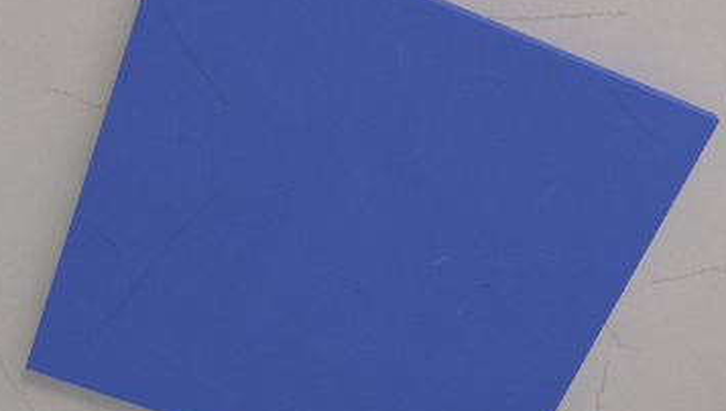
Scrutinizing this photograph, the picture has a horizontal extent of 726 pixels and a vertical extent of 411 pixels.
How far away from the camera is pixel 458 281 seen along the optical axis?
0.178m

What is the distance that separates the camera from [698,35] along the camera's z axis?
16.1cm

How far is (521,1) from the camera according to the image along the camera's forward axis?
0.161m

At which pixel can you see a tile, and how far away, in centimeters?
(350,208), 17.4 centimeters

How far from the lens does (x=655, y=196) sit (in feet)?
0.555

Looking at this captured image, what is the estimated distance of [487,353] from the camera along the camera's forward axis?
18.3 centimetres
